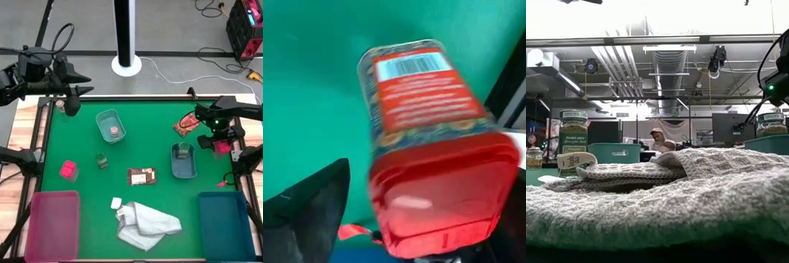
The camera is separated from pixel (x=503, y=54) by 0.139 m.
Looking through the camera, pixel (x=330, y=243) is about 0.084 m away.
The distance between the lens and pixel (x=285, y=149) is 0.163 m.
Pixel (x=498, y=252) is at a depth of 0.152 m.
